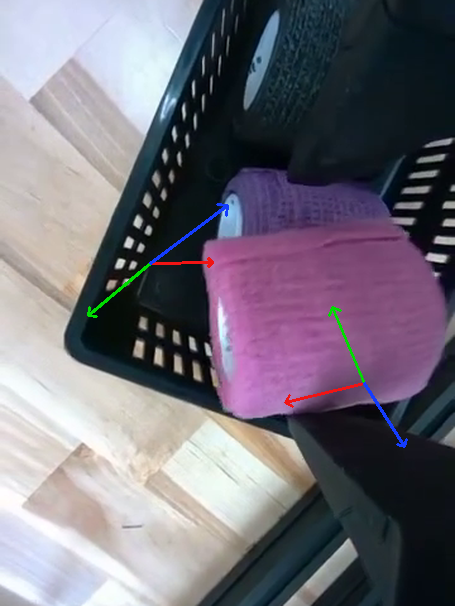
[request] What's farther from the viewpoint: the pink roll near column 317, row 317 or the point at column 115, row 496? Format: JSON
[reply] {"answer": "point at column 115, row 496"}
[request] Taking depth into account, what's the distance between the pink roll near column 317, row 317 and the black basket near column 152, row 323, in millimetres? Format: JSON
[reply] {"answer_mm": 83}
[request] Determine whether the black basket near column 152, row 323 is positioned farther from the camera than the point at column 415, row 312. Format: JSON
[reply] {"answer": true}
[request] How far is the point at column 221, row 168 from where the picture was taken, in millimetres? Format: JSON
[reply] {"answer_mm": 168}
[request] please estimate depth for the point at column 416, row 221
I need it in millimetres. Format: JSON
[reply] {"answer_mm": 165}
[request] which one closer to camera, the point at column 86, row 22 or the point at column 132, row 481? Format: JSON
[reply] {"answer": "point at column 86, row 22"}
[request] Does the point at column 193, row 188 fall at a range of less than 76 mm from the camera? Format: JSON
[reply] {"answer": false}
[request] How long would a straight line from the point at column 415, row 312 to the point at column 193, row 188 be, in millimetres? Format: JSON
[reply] {"answer_mm": 103}
